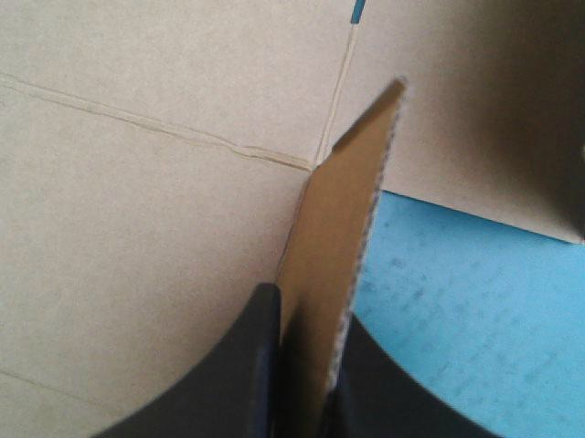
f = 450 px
Please give distance of the spot at pixel column 362, row 291 from the spot at pixel column 184, row 206. Report lengths in cm. Tell me briefly. -> About 7.2 centimetres, straight-line.
Distance of the spot at pixel column 59, row 227 relative to the spot at pixel column 14, row 20 (cm)? Answer in a sentence. -> It comes to 8.4 centimetres.
Find the distance between the spot at pixel column 501, row 51 and the spot at pixel column 198, row 46. Report lengths in cm. Answer in a sentence. -> That's roughly 11.6 centimetres.
